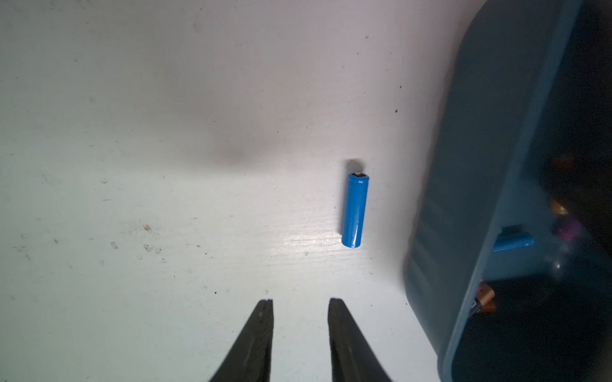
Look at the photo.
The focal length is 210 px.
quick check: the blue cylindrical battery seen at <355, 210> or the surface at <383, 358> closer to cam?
the blue cylindrical battery seen at <355, 210>
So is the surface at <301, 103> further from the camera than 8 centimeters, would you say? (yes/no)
yes
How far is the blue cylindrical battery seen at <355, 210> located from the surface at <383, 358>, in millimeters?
161 millimeters
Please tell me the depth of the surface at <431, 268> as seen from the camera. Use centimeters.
13.1 centimeters
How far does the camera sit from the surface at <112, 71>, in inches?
4.7 inches
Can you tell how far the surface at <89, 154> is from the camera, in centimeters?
13.0 centimeters
